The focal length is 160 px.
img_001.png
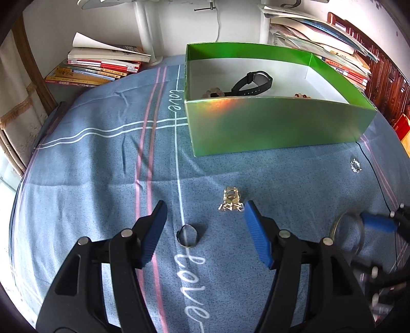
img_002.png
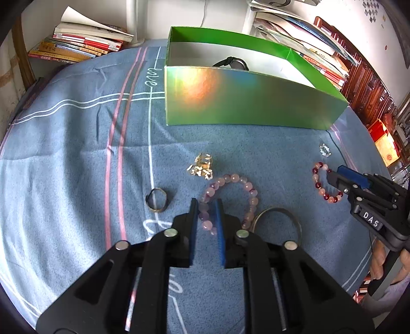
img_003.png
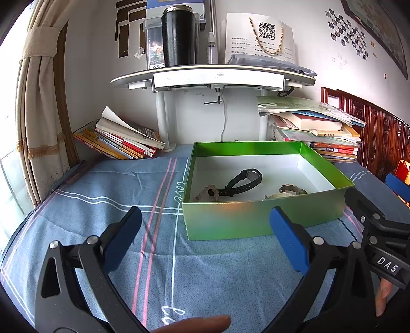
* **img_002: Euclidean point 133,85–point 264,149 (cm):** 21
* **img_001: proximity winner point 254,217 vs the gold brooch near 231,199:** point 254,217
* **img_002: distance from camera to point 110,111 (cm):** 17
